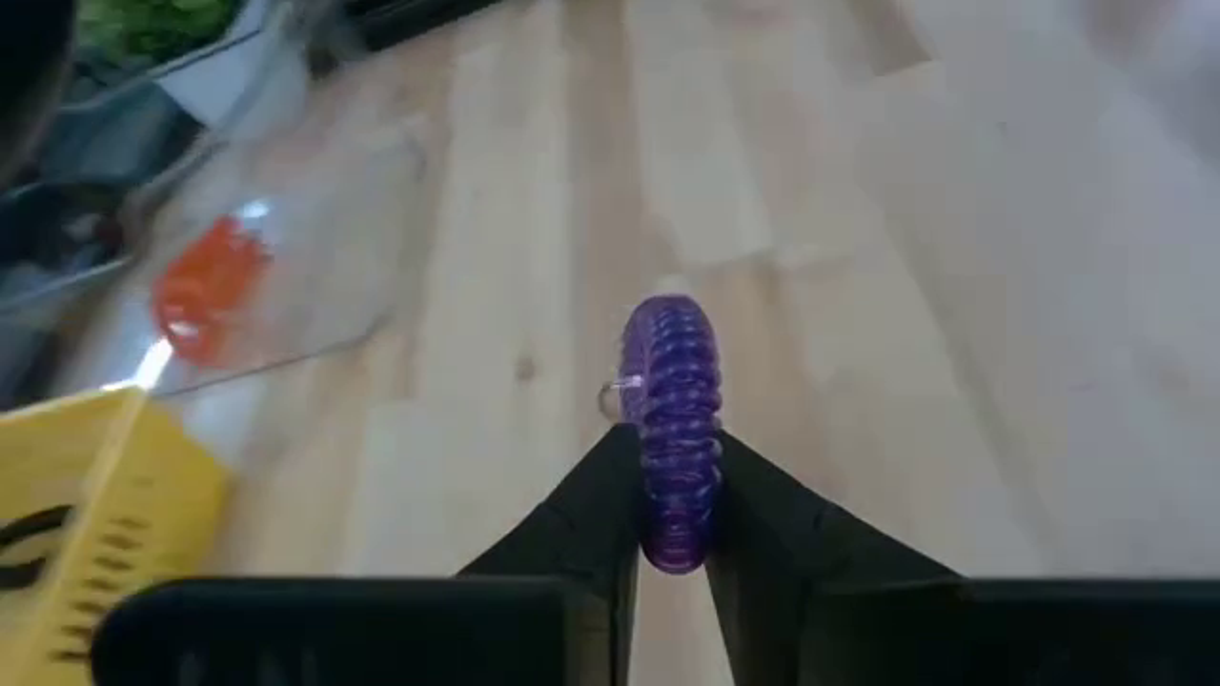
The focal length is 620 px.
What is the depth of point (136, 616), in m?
0.035
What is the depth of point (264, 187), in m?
0.402
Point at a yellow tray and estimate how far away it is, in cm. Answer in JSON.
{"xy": [86, 515], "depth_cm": 19.7}
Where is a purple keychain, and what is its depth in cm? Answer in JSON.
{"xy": [670, 429], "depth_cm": 8.6}
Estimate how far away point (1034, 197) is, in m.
0.208
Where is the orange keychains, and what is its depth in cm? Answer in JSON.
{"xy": [206, 303], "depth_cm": 32.3}
